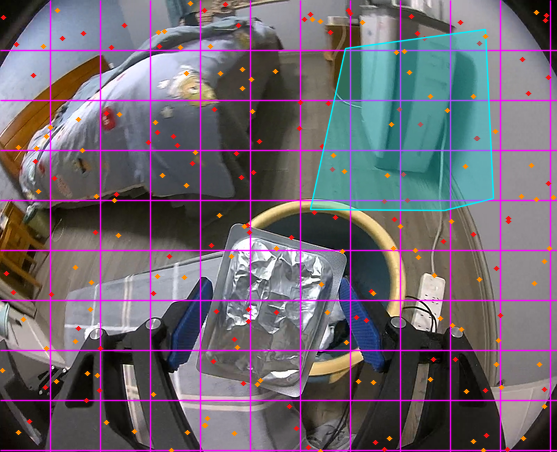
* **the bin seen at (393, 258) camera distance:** 10 inches
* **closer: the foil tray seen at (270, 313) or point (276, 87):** the foil tray seen at (270, 313)
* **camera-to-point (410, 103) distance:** 19 inches
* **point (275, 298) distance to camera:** 4 inches
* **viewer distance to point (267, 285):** 5 inches
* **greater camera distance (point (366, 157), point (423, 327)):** point (366, 157)
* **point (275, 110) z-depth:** 43 inches
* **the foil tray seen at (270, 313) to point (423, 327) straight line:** 19 inches
